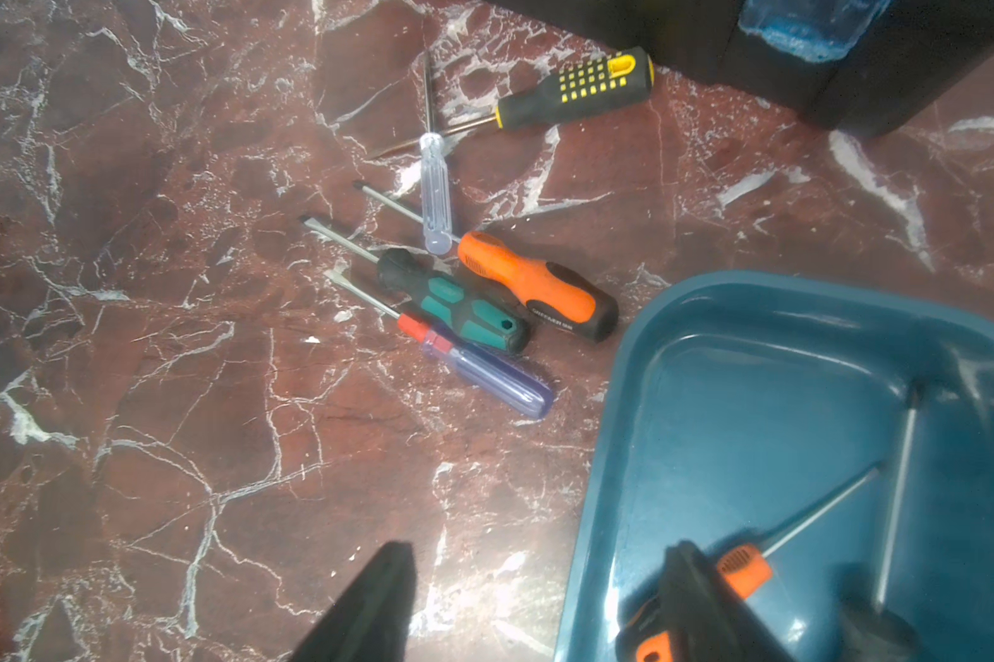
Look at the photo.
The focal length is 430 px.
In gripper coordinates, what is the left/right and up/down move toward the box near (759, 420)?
11.7 centimetres to the right, then 5.6 centimetres down.
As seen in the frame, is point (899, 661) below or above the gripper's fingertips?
Below.
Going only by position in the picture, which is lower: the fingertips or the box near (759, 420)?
The fingertips.
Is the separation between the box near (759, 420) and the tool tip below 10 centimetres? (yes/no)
No.
